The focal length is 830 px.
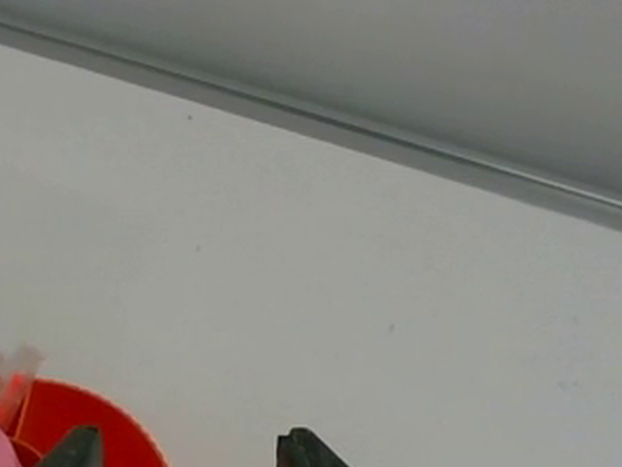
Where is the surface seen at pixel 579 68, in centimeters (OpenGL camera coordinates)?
(18.3, 11.2, -61.3)

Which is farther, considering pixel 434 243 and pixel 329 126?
pixel 329 126

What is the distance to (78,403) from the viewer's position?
343mm

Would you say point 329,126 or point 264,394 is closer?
point 264,394

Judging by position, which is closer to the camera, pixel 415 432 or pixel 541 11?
pixel 415 432

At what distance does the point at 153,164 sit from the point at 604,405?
13.10 inches

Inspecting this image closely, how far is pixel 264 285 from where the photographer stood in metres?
0.52

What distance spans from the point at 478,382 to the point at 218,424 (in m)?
0.15

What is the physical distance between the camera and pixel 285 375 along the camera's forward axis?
0.47 metres

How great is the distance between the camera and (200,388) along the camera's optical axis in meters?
0.46

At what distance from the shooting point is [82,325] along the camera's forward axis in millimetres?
483

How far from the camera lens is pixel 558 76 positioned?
62.2cm

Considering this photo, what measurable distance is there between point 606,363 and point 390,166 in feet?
0.66

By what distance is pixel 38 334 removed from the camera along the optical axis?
47.5cm

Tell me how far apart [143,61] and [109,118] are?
4.38 inches

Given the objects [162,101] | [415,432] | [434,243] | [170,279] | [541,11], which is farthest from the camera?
[162,101]

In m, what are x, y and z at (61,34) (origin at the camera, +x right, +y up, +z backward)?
(-0.224, 0.178, -0.737)

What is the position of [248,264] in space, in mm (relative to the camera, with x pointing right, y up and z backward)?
(-41, -21, -530)

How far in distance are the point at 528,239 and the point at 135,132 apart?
11.36 inches

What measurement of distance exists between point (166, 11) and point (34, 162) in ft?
0.63

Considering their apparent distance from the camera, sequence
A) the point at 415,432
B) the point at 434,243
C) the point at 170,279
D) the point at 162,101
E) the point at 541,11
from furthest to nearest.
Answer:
the point at 162,101 > the point at 541,11 > the point at 434,243 > the point at 170,279 > the point at 415,432

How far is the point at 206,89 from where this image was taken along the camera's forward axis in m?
0.69

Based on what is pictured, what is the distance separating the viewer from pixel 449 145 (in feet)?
2.20
